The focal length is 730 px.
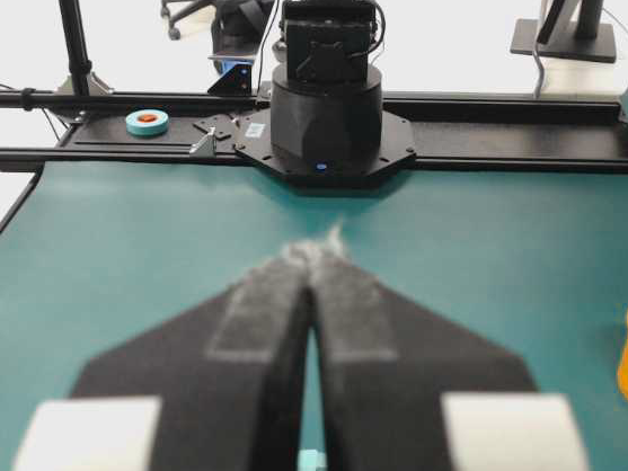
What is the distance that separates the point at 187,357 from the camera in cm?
9.4

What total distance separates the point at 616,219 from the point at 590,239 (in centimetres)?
6.0

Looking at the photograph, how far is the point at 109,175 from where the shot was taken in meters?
0.819

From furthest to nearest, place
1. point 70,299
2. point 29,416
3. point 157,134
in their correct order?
point 157,134 → point 70,299 → point 29,416

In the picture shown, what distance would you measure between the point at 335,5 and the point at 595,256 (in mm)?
342

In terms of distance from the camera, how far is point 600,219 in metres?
0.764

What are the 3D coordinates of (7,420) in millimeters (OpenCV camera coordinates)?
(-210, 127, 502)

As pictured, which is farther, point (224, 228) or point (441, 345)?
point (224, 228)

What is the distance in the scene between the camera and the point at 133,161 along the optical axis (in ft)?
2.803

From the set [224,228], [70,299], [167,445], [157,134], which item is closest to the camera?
[167,445]

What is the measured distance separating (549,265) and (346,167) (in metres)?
0.234

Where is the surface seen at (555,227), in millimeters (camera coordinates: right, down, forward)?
(247, -9, 748)

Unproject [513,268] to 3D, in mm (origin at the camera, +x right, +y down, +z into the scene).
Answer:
(185, 31, 679)

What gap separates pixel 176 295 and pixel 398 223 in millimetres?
242

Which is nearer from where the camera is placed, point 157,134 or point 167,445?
point 167,445

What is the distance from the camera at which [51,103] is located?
97.5cm

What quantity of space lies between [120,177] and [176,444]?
77.0 centimetres

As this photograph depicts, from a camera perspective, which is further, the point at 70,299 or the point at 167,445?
the point at 70,299

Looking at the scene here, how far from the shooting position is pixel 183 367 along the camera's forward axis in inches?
3.58

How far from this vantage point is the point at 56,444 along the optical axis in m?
0.078

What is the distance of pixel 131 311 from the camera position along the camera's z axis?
0.610 m

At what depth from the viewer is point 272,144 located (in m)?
0.831

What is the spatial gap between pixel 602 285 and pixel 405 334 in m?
0.609
